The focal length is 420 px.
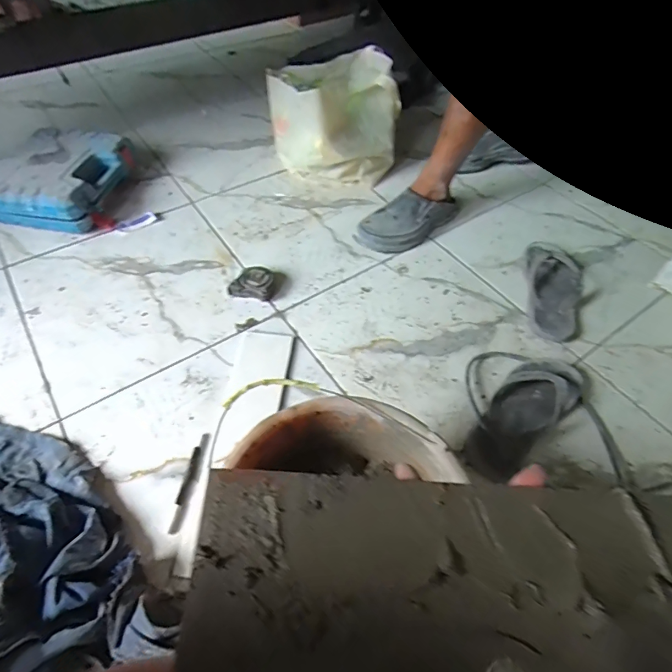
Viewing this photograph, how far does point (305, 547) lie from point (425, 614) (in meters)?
0.08

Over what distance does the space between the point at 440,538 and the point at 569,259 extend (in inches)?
32.32

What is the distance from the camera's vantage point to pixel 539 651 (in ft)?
0.79

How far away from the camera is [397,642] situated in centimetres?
24.0

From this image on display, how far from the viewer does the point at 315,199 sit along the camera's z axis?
3.462 feet

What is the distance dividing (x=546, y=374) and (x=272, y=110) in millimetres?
939

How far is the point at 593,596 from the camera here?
0.842 ft

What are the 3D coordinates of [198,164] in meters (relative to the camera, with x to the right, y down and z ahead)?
(-0.360, -0.448, 1.103)

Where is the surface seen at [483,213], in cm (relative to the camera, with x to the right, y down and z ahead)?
(35.9, -29.8, 102.5)

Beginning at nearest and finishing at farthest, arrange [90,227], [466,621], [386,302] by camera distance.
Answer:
[466,621], [386,302], [90,227]

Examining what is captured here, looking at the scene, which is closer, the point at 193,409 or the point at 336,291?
the point at 193,409

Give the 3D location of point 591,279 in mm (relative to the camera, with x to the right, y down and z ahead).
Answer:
(556, -123, 917)

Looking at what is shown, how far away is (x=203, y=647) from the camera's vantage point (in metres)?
0.23

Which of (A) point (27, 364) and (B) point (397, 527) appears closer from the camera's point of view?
(B) point (397, 527)

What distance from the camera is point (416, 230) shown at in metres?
0.94

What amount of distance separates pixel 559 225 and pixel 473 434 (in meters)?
0.63

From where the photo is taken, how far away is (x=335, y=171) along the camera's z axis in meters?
1.06

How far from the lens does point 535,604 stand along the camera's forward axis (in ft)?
0.83

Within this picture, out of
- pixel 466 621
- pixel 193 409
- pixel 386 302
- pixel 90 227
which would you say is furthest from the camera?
pixel 90 227

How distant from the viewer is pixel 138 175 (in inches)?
41.26

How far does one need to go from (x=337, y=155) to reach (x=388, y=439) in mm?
737

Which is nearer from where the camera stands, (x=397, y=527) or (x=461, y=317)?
(x=397, y=527)

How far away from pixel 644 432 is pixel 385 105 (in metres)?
0.87
